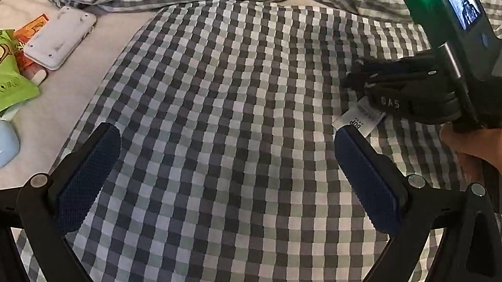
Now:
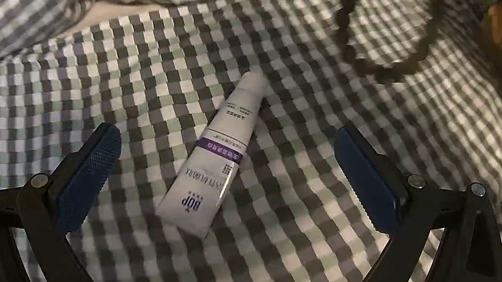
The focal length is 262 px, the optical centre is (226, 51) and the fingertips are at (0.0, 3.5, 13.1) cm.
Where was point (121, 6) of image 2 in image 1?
[317, 2]
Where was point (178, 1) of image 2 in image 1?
[362, 13]
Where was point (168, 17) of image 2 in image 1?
[356, 20]
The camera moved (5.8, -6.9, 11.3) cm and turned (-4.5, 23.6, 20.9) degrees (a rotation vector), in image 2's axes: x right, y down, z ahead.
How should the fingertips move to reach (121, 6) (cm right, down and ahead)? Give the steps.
Match in image 1: (317, 2)
Lens distortion: too large to triangulate
Estimated depth ≈ 25.7 cm
Right of the camera ≈ -11.1 cm
Down from the camera ≈ -4.8 cm
Offset = (right, down, depth) - fingertips = (-11.1, -4.8, 25.7) - (0.0, 3.5, 13.1) = (-11.1, -8.3, 12.6) cm
Between the fingers? no
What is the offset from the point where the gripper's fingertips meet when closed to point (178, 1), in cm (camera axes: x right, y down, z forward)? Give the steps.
Match in image 1: (362, 13)
Lens distortion: too large to triangulate
Estimated depth ≈ 24.6 cm
Right of the camera = (x - centre x) · depth / focal length = (178 - 226) · 24.6 / 262 = -4.5 cm
Down from the camera = (y - centre y) · depth / focal length = (1 - 51) · 24.6 / 262 = -4.7 cm
Offset = (right, down, depth) - fingertips = (-4.5, -4.7, 24.6) - (0.0, 3.5, 13.1) = (-4.5, -8.2, 11.5) cm
Between the fingers? no
